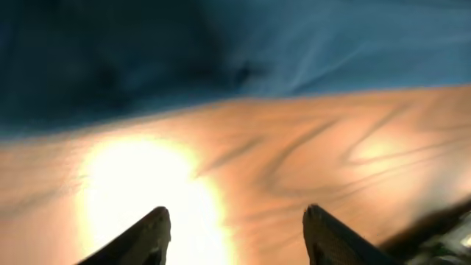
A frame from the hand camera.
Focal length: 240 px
How far forward until the jaws are level with the blue fabric @ x=108, y=59 in centimetres? Return JSON.
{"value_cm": 6.7}

Compared with the jaws, is the blue fabric @ x=108, y=59 on the left or the right? Return JSON.
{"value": "left"}

up/down in my cam frame to face the blue fabric @ x=108, y=59
Return JSON.
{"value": "up"}

